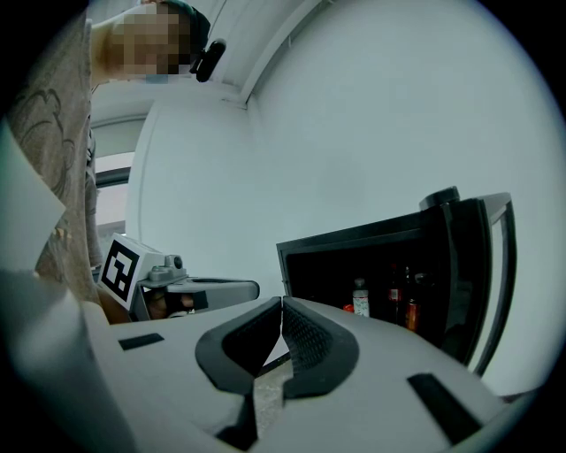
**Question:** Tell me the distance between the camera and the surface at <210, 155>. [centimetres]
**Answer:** about 94.2 centimetres

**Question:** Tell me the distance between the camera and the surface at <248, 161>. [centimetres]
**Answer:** about 110.7 centimetres

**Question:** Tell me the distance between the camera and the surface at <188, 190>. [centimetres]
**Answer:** about 80.2 centimetres

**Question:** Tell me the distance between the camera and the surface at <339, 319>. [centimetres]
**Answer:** about 6.7 centimetres

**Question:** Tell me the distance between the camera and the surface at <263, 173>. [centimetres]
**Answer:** about 109.8 centimetres

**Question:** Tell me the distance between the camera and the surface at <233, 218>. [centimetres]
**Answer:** about 92.4 centimetres

